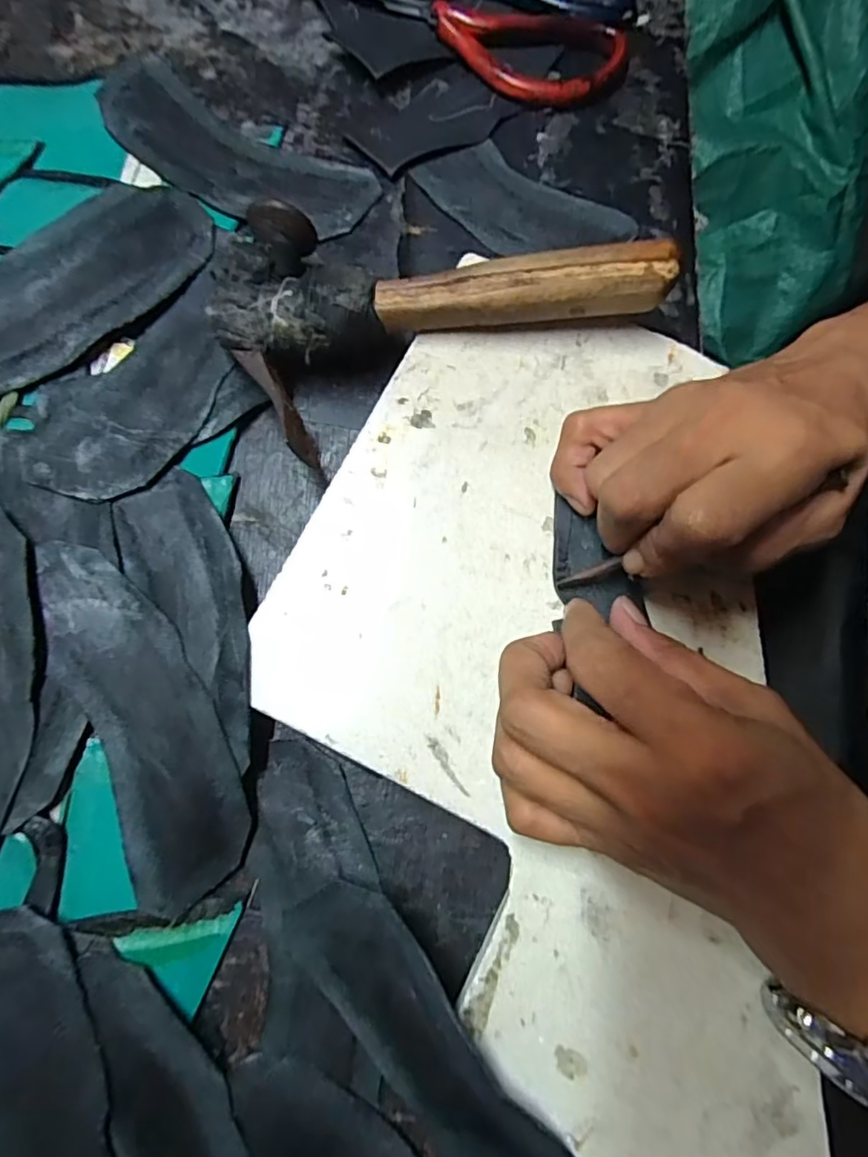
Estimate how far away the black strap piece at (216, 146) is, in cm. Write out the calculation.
Opposite edges: (101, 88), (358, 225)
Real size: about 14.8 cm
Size in pixels = sqrt((358 - 101)^2 + (225 - 88)^2) = 291 px
Focal length: about 580 px
Depth = focal length * real size / size in pixels = 580 * 14.8 / 291 = 29.5 cm
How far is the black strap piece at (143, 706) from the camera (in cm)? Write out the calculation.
Opposite edges: (55, 541), (191, 909)
Real size: about 15.6 cm
Size in pixels = sqrt((191 - 55)^2 + (909 - 541)^2) = 392 px
Depth = focal length * real size / size in pixels = 580 * 15.6 / 392 = 23.1 cm
